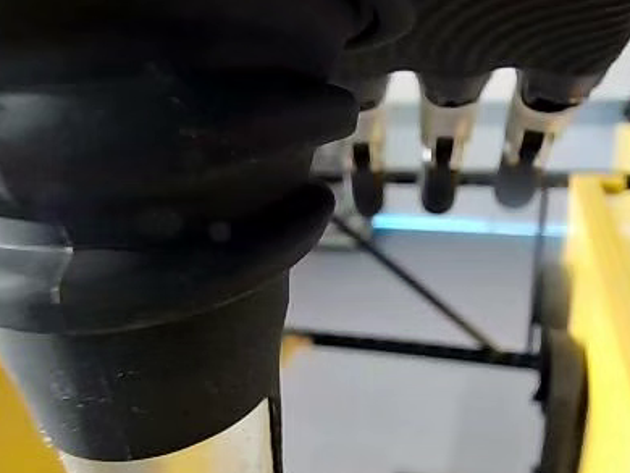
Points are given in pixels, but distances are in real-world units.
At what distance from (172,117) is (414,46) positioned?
0.06 m

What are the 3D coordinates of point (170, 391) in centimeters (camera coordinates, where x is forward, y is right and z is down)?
(6.9, -2.0, 2.2)

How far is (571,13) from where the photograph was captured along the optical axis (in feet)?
0.25

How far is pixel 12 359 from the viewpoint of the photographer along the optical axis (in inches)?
2.71

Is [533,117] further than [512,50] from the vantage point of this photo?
Yes

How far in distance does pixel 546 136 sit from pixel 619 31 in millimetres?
59

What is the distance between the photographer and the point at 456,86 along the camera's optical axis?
0.11 meters

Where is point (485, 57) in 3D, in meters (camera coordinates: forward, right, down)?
(0.088, 0.031, -0.033)

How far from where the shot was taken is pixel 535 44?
84 mm

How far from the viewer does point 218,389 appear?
7.3 cm

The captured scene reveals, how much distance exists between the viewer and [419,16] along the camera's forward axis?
7.9 centimetres

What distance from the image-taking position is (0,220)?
0.187 ft

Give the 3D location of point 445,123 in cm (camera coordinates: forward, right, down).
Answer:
(14.3, 3.9, -3.4)

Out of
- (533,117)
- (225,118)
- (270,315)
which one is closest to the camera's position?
(225,118)

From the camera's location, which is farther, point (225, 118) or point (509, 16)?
point (509, 16)

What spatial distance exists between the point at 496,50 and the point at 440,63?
0.42 inches

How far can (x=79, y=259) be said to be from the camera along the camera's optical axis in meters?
0.06

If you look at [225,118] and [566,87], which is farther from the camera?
[566,87]

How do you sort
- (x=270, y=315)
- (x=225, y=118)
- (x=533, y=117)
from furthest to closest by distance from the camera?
(x=533, y=117) → (x=270, y=315) → (x=225, y=118)

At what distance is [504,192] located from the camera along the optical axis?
17.0 centimetres

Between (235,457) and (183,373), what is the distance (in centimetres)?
2.2

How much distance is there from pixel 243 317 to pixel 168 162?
1.06 inches
